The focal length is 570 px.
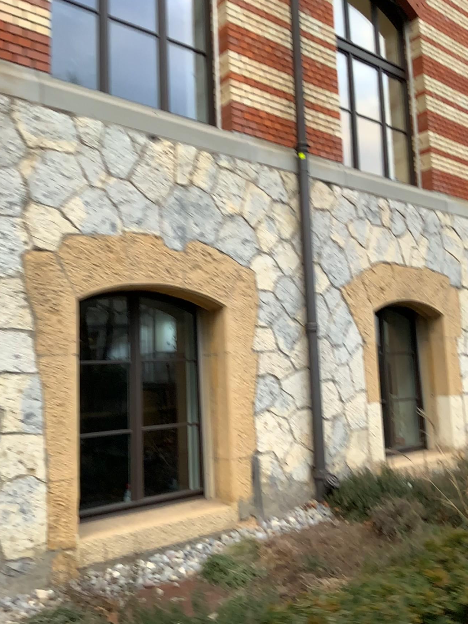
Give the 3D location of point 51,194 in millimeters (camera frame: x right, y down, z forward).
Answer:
(-1273, -821, 3979)

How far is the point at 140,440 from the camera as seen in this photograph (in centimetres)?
464

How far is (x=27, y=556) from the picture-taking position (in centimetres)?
362

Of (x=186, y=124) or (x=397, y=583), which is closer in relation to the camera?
(x=397, y=583)

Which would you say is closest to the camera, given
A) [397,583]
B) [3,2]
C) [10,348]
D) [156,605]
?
[397,583]

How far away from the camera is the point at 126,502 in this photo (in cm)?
446

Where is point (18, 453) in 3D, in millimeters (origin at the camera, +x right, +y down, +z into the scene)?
(-1371, 903, 3658)

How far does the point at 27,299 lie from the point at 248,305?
74.6 inches

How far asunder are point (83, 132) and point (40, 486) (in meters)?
2.50

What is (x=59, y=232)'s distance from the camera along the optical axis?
399 centimetres

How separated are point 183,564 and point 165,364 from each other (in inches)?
65.7

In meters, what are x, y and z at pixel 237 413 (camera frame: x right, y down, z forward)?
(0.03, 0.85, 4.79)

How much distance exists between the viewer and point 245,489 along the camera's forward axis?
472cm

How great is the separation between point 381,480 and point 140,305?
2518mm

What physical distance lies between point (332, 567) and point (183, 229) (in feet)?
8.96

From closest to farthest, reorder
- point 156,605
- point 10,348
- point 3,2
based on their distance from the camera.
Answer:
1. point 156,605
2. point 10,348
3. point 3,2

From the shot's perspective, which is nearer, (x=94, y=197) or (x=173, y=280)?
(x=94, y=197)

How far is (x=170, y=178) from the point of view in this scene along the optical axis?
465 cm

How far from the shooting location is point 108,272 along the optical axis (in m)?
4.20

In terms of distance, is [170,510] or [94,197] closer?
[94,197]

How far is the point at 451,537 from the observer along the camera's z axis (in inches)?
67.9

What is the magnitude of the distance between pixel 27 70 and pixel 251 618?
12.9ft

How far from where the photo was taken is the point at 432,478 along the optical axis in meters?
4.91
